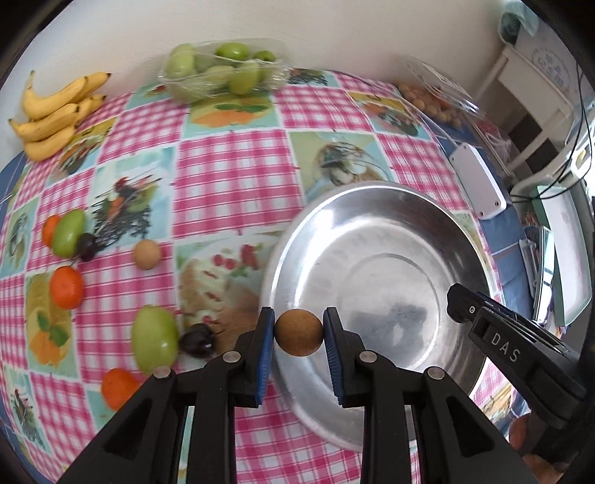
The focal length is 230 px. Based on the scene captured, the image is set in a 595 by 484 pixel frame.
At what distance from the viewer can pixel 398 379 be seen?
61 mm

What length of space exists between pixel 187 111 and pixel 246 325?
0.924ft

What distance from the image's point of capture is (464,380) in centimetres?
15.4

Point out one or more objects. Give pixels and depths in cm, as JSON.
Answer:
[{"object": "empty steel bowl", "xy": [439, 231], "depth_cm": 20.9}, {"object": "green mango", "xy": [154, 338], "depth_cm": 12.3}, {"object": "small brown fruit", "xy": [147, 254], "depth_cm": 15.4}, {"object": "round brown fruit", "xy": [298, 331], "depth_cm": 10.8}]

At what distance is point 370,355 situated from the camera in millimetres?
75

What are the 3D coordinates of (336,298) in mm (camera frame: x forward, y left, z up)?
(186, -33, -35)

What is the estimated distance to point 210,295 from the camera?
17.2cm

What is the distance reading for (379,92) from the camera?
32.7 centimetres

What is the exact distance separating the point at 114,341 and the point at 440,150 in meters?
0.489

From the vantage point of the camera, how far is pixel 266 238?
0.639ft

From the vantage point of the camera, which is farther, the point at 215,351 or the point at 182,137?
the point at 182,137

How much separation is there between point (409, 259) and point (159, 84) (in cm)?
47.3

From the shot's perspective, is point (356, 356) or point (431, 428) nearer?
point (431, 428)

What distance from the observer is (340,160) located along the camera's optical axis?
0.239 metres

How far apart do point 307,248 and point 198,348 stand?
0.368 ft

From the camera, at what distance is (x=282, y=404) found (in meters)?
0.151

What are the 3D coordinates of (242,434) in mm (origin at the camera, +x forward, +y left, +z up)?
(136, 43, -140)

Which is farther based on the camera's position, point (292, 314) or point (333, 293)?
point (333, 293)
